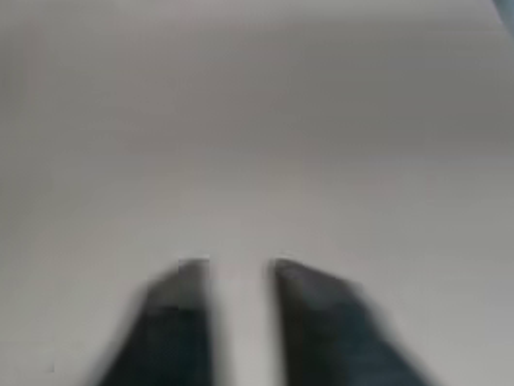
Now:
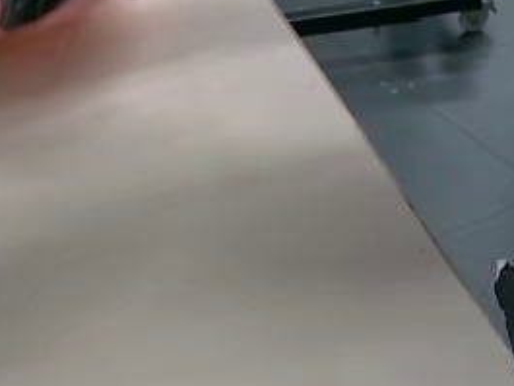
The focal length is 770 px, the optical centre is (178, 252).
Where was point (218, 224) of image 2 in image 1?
[231, 22]
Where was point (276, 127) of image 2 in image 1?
out of view
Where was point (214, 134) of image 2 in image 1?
out of view
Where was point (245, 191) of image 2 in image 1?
out of view
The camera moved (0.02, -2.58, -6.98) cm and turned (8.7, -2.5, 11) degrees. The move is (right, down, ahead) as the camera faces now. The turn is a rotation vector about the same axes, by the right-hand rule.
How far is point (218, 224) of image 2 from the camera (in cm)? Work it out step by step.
In image 1: (231, 22)
Lens distortion: small
Without the rotation = (231, 22) rotated by (-8.7, 2.5, -11) degrees = (230, 135)
Parallax in y = 135 - 224 = -89 px
Pixels from centre = 135 - 252 = -117 px
Depth = (focal length * move down - pixels from centre * move ahead) / parallax = (770 * (-2.58) - (-117) * (-6.98)) / (-89) = (-1986.6 - 816.66) / (-89) = -2803.26 / (-89) = 31.5 cm
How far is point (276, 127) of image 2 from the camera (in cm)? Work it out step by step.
In image 1: out of view, so can't triangulate
Depth by eye: about 35.5 cm
